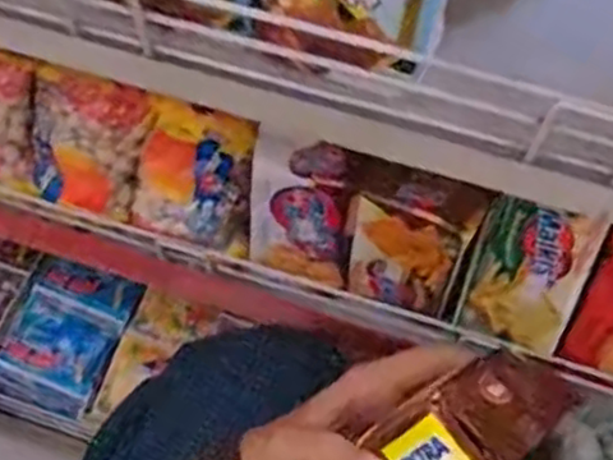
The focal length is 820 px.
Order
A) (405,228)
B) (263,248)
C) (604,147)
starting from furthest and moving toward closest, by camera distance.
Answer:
(263,248), (405,228), (604,147)

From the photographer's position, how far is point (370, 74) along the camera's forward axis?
0.385 meters

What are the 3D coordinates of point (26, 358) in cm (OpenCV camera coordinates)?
(-27.1, 12.4, 77.0)

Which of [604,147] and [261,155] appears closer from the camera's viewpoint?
[604,147]

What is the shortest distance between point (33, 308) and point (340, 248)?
0.379m

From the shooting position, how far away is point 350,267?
57.9 centimetres

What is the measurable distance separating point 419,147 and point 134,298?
1.565ft

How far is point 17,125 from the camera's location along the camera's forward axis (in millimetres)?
620

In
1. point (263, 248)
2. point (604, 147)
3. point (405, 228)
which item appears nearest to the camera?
point (604, 147)

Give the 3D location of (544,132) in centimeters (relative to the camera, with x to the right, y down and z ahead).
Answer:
(10.4, -4.1, 36.9)

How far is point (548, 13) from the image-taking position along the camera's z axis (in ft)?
1.373

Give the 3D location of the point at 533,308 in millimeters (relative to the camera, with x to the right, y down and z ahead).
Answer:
(152, 54, 552)

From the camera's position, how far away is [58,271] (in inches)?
31.81

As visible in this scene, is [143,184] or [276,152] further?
[143,184]

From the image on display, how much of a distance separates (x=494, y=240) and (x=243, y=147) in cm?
17.9

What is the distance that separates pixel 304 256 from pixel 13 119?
24.2 cm

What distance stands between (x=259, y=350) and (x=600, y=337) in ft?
0.751

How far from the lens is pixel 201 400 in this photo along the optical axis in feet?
1.641

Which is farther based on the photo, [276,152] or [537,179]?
[276,152]

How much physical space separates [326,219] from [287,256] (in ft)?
0.160

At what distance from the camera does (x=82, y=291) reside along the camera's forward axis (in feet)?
2.666

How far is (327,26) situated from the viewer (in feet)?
1.224

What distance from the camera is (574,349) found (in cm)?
55.9
